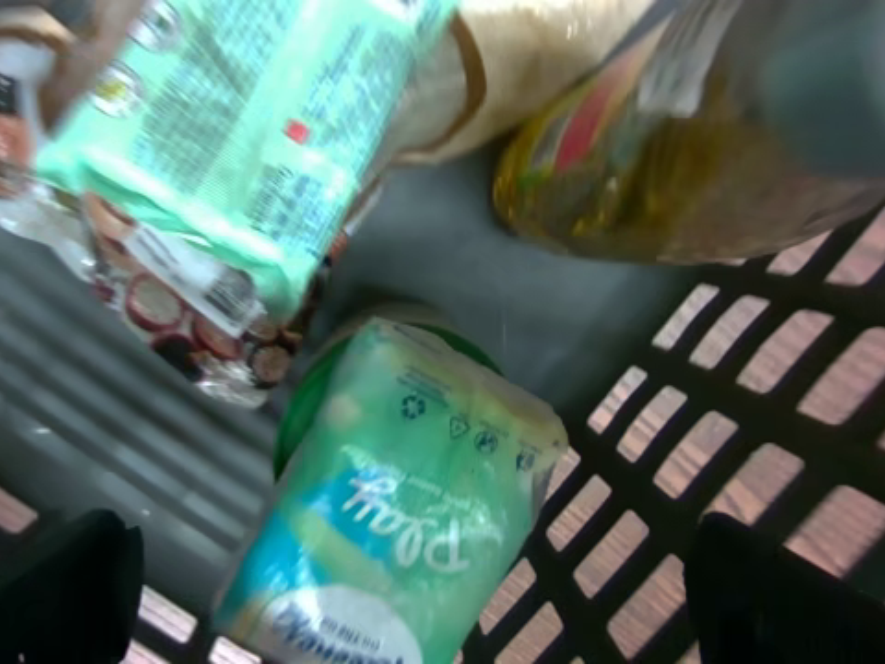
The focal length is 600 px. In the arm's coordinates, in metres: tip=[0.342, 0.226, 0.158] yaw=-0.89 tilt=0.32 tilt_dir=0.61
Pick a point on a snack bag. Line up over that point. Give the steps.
Snack bag: pixel (380, 556)
Spot straight below the gripper: (385, 487)
Offset right in the image: about 0.000 m
Offset up in the image: about -0.014 m
Image right, in the arm's axes = (cos(yaw), sin(yaw)) = (cos(-0.89), sin(-0.89)) = (0.629, -0.777)
Image up, in the arm's axes = (-sin(yaw), cos(yaw)) = (0.777, 0.629)
Move = offset right * image right + offset up * image up = 0.000 * (0.629, -0.777) + (-0.014) * (0.777, 0.629) = (-0.011, -0.009) m
Target = tip + move = (0.342, 0.226) + (-0.011, -0.009) = (0.331, 0.217) m
Length of the move = sqrt((-0.011)^2 + (-0.009)^2) = 0.014 m
Lined up before moving (within 0.02 m)? 0.014 < 0.02, so yes
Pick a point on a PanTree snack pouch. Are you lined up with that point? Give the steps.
PanTree snack pouch: pixel (220, 135)
Spot straight below the gripper: (385, 487)
Offset right in the image: about -0.044 m
Offset up in the image: about 0.076 m
Image right, in the arm's axes = (cos(yaw), sin(yaw)) = (cos(-0.89), sin(-0.89)) = (0.629, -0.777)
Image up, in the arm's axes = (-sin(yaw), cos(yaw)) = (0.777, 0.629)
Move = offset right * image right + offset up * image up = -0.044 * (0.629, -0.777) + 0.076 * (0.777, 0.629) = (0.031, 0.082) m
Target = tip + move = (0.342, 0.226) + (0.031, 0.082) = (0.373, 0.308) m
Length of the move = sqrt(0.031^2 + 0.082^2) = 0.088 m
Lined up (within 0.02 m)? 0.088 >= 0.02, so no
